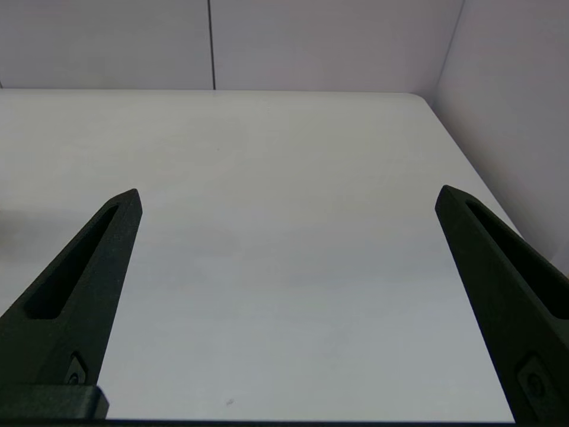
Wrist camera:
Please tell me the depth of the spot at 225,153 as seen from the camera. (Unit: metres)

0.554 metres

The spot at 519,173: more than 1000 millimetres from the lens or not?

no

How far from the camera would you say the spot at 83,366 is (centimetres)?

7.5 centimetres

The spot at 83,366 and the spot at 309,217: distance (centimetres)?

40.5 centimetres

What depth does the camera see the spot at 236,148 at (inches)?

22.3 inches

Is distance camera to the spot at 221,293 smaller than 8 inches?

no

